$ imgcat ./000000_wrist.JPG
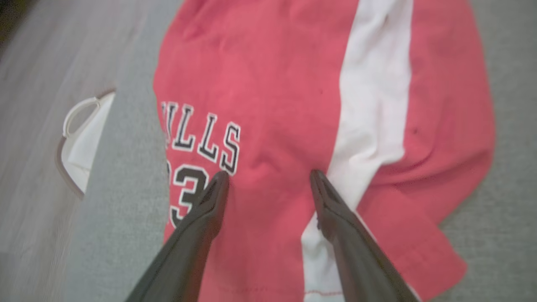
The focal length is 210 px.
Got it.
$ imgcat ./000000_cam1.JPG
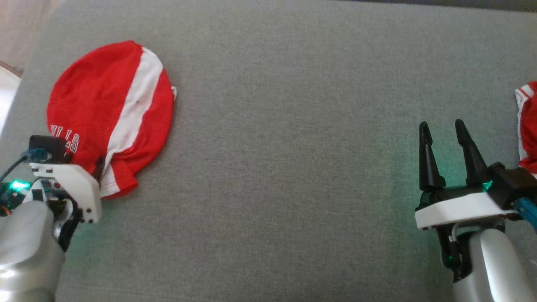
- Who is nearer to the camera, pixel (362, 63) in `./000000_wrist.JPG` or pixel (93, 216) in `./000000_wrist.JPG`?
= pixel (362, 63) in `./000000_wrist.JPG`
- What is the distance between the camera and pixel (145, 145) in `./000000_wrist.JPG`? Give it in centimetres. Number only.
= 15.9
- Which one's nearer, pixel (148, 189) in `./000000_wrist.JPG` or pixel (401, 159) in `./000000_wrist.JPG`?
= pixel (401, 159) in `./000000_wrist.JPG`
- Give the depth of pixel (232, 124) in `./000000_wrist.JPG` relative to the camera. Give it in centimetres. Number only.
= 11.3
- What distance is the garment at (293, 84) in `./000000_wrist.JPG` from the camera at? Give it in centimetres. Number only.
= 11.0
